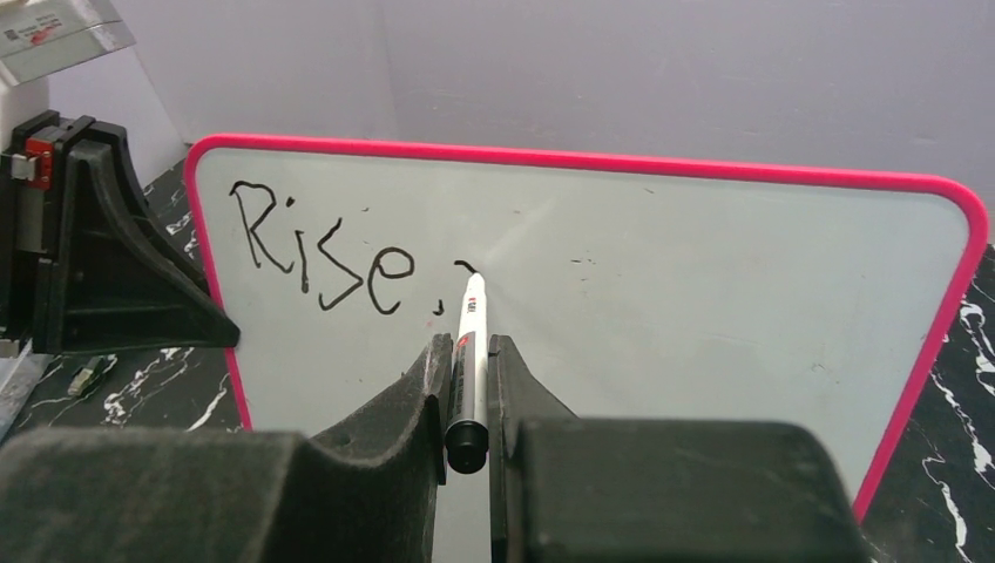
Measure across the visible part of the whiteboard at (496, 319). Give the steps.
Physical size ≈ 34.3 cm
Edge pixels: (220, 301), (938, 348)
Size in the image = √((938 − 220)² + (348 − 301)²) = 720 px
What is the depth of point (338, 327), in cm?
27.1
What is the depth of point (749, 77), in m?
0.548
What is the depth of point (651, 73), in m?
0.573
